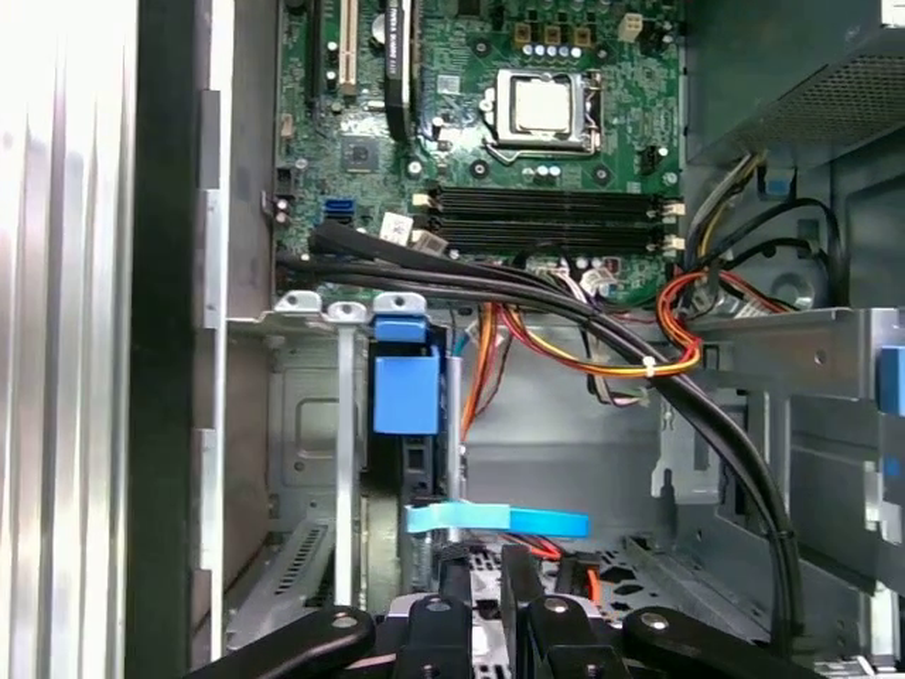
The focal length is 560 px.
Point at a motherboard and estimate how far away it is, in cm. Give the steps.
Location: (495, 130)
Endpoints: (276, 150), (680, 150)
Size in pixels = 680 - 276 = 404 px
Actual size: about 24.8 cm
Depth = focal length * actual size / size in pixels = 560 * 24.8 / 404 = 34.4 cm
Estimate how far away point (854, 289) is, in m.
0.341
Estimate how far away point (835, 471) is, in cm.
27.7
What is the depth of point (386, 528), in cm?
19.5
